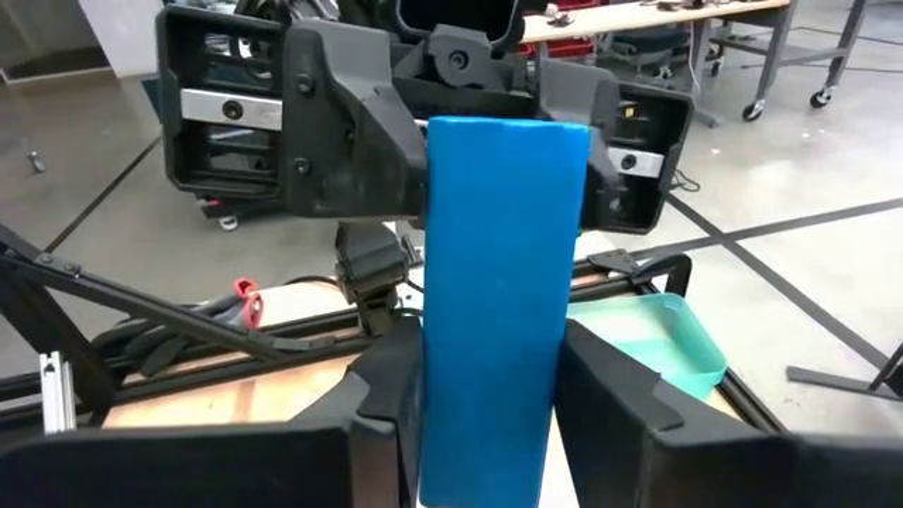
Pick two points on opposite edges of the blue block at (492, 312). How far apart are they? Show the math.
True size ≈ 2.8 cm
Opposite edges: (425, 311), (565, 315)
Apparent size = √((565 - 425)² + (315 - 311)²) = 140 px
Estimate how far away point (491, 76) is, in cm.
16.4
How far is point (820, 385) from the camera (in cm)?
145.7
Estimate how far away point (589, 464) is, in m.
0.08
